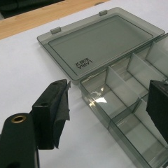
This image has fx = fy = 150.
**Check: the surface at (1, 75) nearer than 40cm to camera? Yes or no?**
Yes

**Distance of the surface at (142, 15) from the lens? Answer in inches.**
14.5in

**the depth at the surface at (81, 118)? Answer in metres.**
0.213m

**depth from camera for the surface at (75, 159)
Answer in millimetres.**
183mm

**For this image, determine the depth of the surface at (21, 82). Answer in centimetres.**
24.7cm

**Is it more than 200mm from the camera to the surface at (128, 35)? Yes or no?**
Yes

